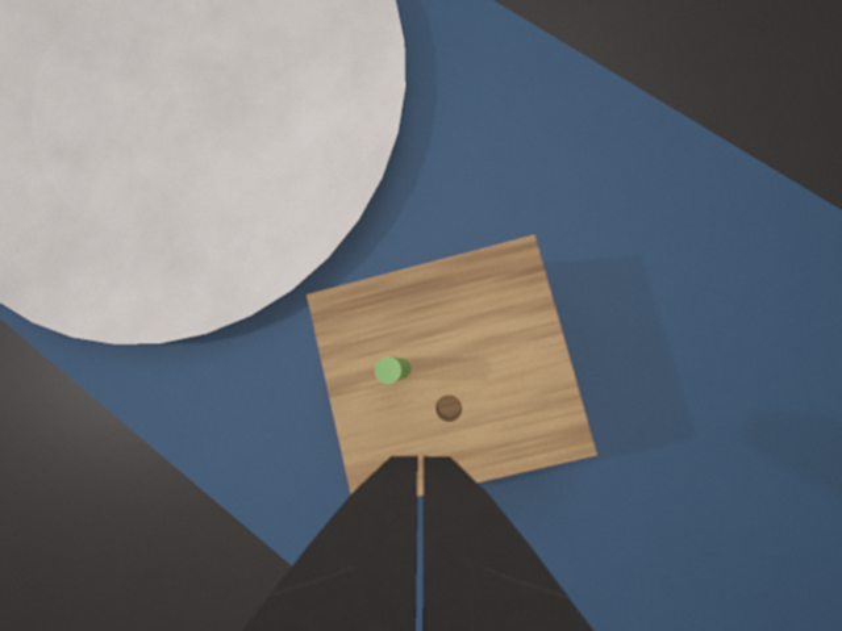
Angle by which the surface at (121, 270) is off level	15°
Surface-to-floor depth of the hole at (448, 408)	16 mm
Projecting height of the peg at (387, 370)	29 mm
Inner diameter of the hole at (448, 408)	10 mm
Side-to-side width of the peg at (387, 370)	8 mm
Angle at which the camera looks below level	83°
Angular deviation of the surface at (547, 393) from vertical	90°
